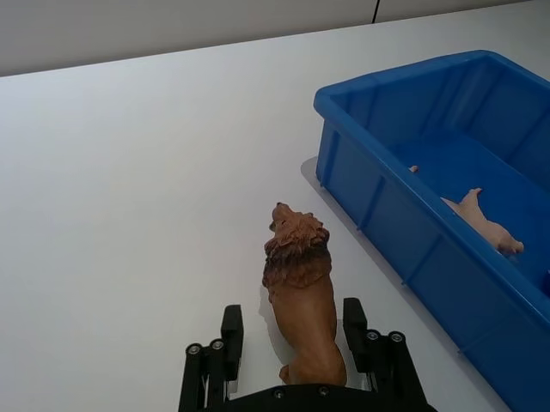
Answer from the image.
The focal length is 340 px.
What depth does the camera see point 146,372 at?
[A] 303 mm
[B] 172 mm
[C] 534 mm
[B] 172 mm
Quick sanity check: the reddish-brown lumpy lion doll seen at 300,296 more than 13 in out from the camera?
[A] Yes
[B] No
[B] No
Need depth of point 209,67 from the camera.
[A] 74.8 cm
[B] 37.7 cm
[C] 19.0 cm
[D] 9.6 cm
[B] 37.7 cm
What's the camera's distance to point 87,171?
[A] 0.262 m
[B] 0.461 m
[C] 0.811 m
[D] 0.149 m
[A] 0.262 m
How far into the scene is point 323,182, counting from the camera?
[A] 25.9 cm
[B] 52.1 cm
[A] 25.9 cm
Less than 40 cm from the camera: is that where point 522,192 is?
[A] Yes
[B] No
[A] Yes
